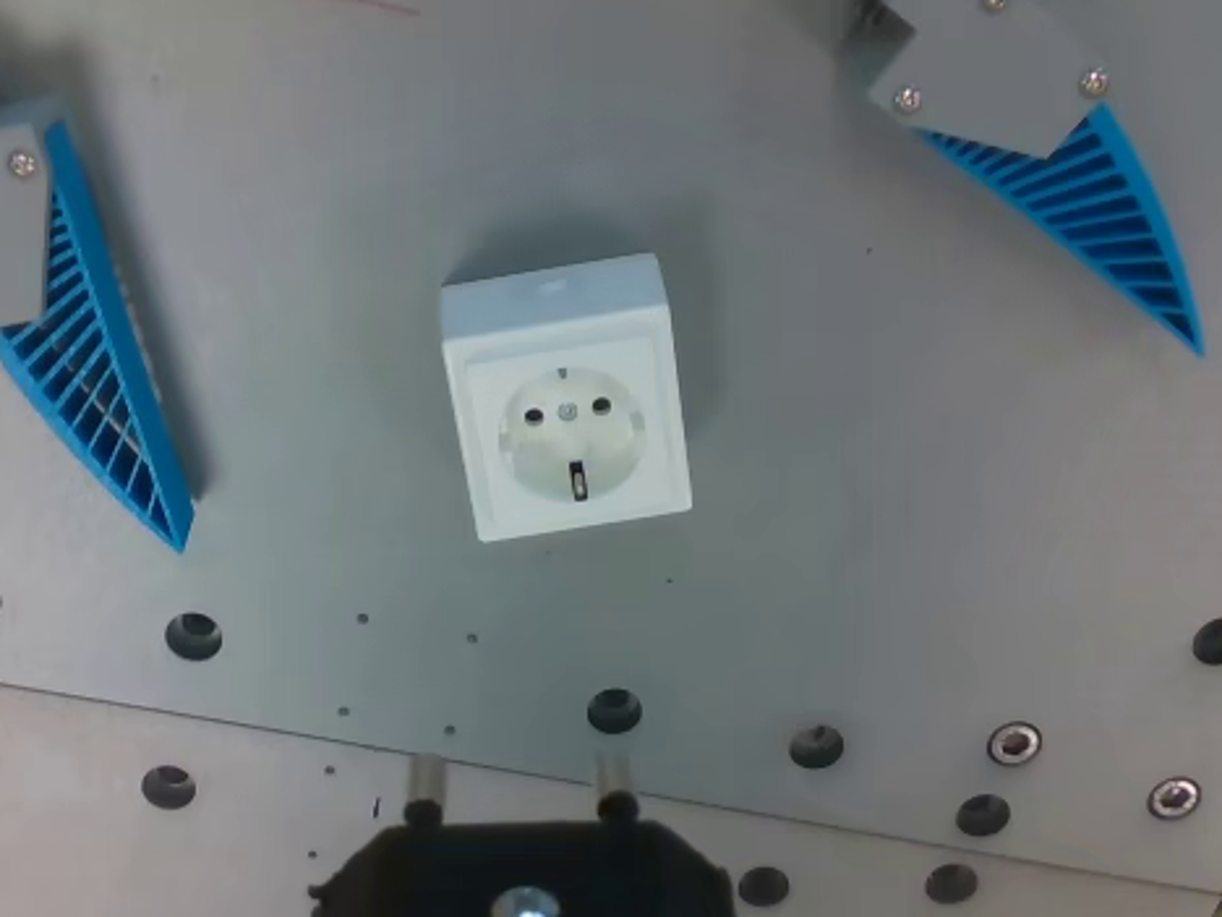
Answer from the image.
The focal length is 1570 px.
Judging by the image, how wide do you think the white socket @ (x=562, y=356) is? roughly 60 mm
